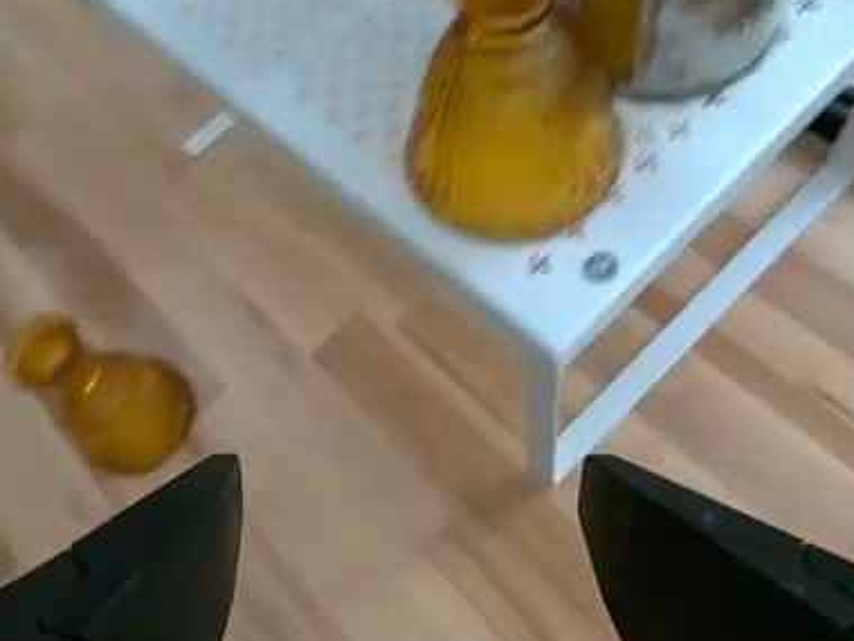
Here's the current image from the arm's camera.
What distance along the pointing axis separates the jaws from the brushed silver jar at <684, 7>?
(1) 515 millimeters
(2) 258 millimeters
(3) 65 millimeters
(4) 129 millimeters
4
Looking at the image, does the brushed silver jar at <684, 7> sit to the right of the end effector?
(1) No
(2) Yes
2
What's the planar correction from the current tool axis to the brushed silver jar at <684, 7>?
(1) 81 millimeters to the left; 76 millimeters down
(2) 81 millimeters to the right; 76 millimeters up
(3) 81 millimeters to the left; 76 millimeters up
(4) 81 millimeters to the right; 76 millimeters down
2
